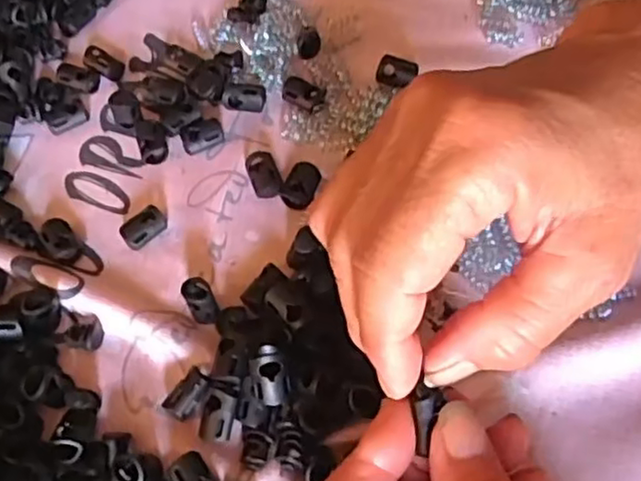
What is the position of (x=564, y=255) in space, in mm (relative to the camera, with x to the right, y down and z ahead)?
(68, 4, 188)

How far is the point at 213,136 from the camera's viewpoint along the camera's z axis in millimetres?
310

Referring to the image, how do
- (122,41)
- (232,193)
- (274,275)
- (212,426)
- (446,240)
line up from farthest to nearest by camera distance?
(122,41) > (232,193) > (274,275) > (212,426) > (446,240)

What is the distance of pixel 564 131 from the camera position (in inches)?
6.98

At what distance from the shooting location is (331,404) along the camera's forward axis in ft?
0.803

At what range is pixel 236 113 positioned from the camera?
32.3cm

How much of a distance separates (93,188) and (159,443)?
0.408 ft

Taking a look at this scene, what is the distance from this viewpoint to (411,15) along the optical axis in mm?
349

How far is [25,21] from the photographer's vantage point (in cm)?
33.3

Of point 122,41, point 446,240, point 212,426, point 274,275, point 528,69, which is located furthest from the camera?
point 122,41

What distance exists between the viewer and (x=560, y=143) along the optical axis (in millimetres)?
175

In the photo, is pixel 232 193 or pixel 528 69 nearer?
pixel 528 69

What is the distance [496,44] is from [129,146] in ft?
0.626

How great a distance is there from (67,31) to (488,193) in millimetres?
267

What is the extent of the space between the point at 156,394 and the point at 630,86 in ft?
0.654

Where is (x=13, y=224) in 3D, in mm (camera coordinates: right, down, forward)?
(-136, -7, 290)

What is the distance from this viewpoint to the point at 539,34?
342mm

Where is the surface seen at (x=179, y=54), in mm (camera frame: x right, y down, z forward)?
(-72, -94, 335)

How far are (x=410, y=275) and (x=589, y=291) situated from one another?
0.176 ft

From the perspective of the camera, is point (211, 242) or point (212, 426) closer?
point (212, 426)

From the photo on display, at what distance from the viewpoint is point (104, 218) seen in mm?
300

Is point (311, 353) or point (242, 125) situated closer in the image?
point (311, 353)

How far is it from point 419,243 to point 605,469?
0.136m
